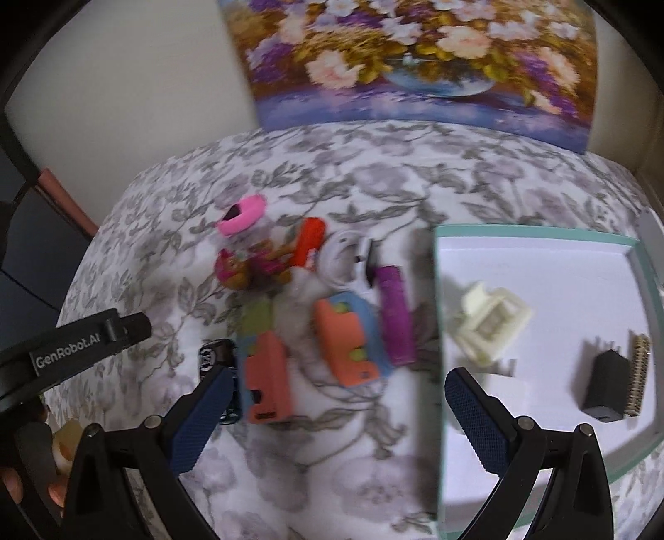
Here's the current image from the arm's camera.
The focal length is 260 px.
To push the cream plastic clip away from the black toy car, which side of the cream plastic clip does my hand go on, right or left, from the camera's view?
left
Does the black toy car lie within pixel columns width / 2 to width?
no
For the shortest reach from an image edge to the teal-rimmed white box @ (540, 241), should the arm enter from the right or left edge?
right
